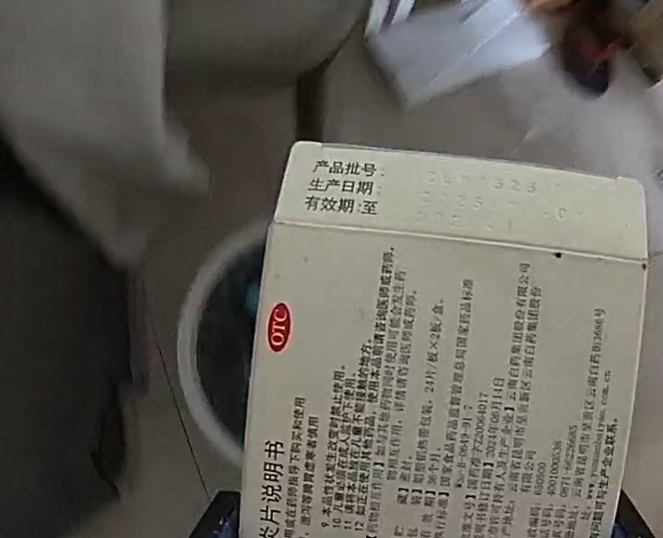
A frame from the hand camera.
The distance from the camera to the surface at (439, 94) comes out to 32.6 inches.
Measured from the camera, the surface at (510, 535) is 3.7 inches away.
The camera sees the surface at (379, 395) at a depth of 4.0 inches.
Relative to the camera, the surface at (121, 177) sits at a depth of 20.7 inches.
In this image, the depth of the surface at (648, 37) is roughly 30.6 inches.
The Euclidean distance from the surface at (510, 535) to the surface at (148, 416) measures 28.7 inches.
